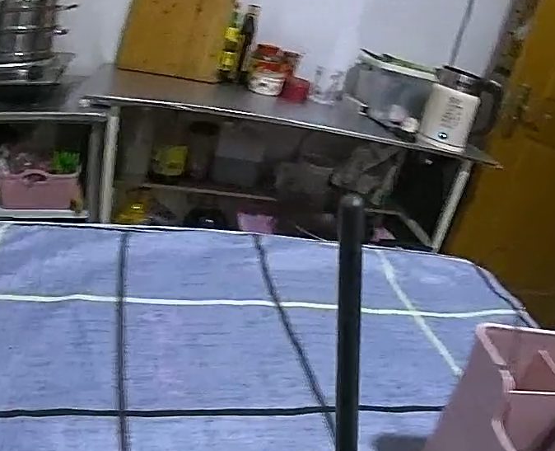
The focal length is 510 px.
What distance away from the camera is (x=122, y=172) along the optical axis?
1515mm

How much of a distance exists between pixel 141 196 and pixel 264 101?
503mm

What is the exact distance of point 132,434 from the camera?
335 mm

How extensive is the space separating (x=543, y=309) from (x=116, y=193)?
1766 millimetres

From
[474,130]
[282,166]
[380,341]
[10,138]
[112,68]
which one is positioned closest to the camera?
[380,341]

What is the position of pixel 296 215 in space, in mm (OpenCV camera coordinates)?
(57, -31, 1590)

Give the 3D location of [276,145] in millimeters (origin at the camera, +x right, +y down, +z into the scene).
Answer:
(-8, -264, 1660)

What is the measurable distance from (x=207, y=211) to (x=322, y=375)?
1.318 meters

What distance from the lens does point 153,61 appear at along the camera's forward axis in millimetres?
1496

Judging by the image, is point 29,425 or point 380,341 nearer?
point 29,425

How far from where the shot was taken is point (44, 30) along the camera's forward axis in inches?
46.44

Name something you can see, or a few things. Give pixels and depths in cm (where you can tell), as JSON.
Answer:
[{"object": "blue checked tablecloth", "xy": [18, 435], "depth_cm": 30.8}, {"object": "black chopstick", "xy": [350, 335]}]

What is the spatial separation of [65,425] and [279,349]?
20.7 cm

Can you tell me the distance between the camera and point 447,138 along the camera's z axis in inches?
54.56

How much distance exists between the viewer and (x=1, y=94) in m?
1.084

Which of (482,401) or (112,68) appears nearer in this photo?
(482,401)

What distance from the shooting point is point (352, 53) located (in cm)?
167.5

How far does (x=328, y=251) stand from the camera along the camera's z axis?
64.4 cm
